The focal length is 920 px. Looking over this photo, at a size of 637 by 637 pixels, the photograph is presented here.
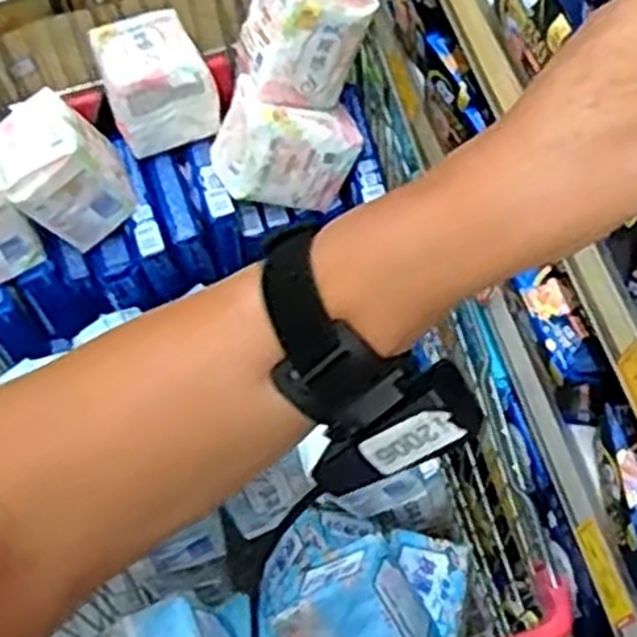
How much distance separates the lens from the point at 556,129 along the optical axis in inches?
11.12

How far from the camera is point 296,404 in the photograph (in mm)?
334

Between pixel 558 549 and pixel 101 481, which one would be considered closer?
pixel 101 481

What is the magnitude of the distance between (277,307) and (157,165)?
682 mm

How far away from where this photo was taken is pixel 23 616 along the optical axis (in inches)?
13.99

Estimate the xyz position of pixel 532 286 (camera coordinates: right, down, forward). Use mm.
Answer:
(186, -28, 791)

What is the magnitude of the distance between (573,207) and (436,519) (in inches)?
29.15

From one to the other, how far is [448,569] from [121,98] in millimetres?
563

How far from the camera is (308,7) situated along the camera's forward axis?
0.843m

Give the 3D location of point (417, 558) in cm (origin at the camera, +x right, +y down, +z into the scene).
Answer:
(9.8, 23.6, 88.6)

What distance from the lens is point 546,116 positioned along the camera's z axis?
0.942 ft

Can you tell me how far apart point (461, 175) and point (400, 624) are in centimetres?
55.6

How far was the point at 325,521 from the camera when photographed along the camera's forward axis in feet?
2.883

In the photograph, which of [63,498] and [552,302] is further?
[552,302]

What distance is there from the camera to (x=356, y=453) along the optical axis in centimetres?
36.5

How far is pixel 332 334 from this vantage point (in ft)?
1.057

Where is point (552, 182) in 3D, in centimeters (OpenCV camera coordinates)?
(7.3, -4.2, 28.4)

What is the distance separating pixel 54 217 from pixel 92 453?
0.615 metres

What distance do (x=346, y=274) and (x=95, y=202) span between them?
647 millimetres

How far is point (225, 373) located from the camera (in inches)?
12.94

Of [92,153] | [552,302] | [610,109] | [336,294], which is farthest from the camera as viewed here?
[92,153]

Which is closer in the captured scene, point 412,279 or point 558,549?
point 412,279

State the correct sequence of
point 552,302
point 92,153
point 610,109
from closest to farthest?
1. point 610,109
2. point 552,302
3. point 92,153
